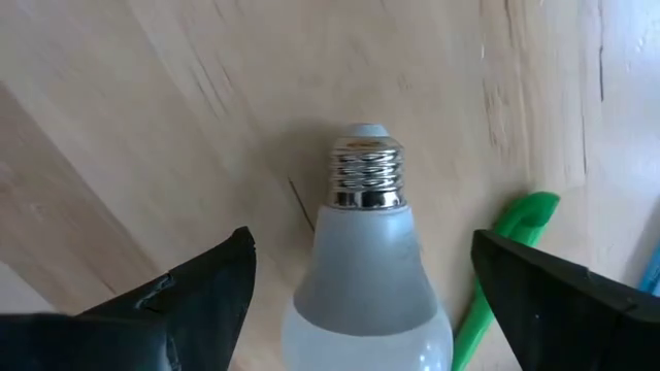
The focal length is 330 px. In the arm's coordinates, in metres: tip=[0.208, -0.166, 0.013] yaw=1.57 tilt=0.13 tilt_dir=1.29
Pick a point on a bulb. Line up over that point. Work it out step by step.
Bulb: pixel (367, 323)
Going straight down, the gripper lands at: (368, 243)
Gap right in the picture ≈ -0.005 m
Gap up in the picture ≈ -0.012 m
Picture right, in the arm's axes = (cos(yaw), sin(yaw)) = (cos(1.57), sin(1.57)) = (0.001, 1.000)
Picture up, in the arm's axes = (-sin(yaw), cos(yaw)) = (-1.000, 0.001)
Move = gap right * picture right + gap up * picture up = -0.005 * (0.001, 1.000) + (-0.012) * (-1.000, 0.001) = (0.012, -0.005) m
New position = tip + move = (0.208, -0.166) + (0.012, -0.005) = (0.220, -0.171) m
Length of the move = sqrt(0.012^2 + (-0.005)^2) = 0.013 m
Already lined up (within 0.02 m)? 0.013 < 0.02, so yes
